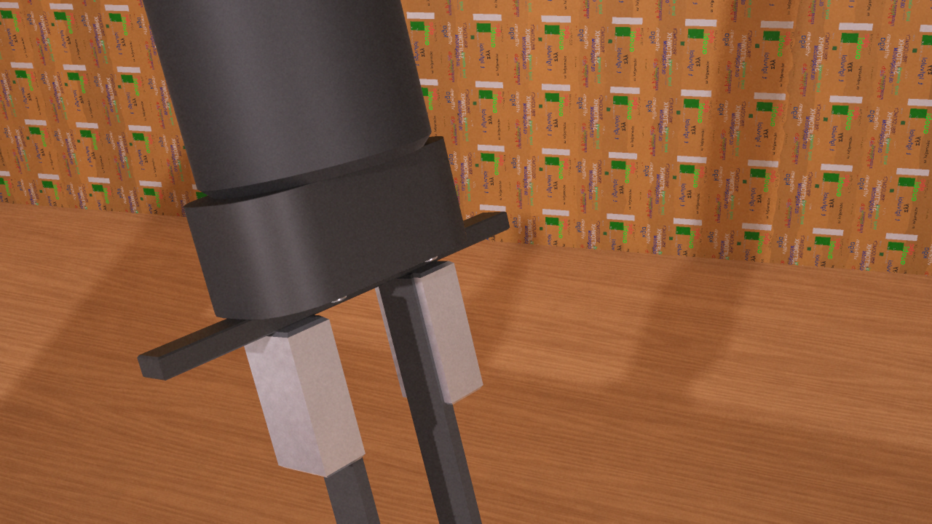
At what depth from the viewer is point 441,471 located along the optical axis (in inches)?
12.44

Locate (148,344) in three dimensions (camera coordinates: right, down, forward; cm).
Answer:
(-71.4, 18.6, 231.4)

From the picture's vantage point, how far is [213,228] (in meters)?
0.26

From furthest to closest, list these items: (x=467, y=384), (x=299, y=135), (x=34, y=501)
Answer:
(x=34, y=501)
(x=467, y=384)
(x=299, y=135)

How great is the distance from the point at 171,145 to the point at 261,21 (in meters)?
2.71

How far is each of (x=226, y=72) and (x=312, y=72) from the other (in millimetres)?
21

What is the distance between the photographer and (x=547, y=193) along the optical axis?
2616 mm

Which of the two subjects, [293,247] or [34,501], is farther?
[34,501]

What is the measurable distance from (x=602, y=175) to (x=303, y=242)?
92.21 inches

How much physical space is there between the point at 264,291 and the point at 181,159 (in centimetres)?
271.1

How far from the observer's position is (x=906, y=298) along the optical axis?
236.8 centimetres

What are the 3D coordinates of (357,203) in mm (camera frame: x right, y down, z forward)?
(-28, -15, 265)

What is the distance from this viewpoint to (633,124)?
2.48 m

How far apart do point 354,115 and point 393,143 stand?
0.043ft

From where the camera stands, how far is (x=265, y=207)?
25.0cm

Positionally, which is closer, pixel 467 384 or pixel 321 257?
pixel 321 257

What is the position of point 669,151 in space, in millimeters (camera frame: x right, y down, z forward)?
(491, -266, 2485)

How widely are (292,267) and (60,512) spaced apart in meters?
1.76

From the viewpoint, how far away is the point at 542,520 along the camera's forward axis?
1.75 meters

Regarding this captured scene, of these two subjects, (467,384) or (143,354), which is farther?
(467,384)

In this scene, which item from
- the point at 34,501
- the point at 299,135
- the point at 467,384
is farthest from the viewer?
the point at 34,501

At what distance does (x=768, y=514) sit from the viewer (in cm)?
174.1

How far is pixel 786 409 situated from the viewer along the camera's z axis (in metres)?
2.01
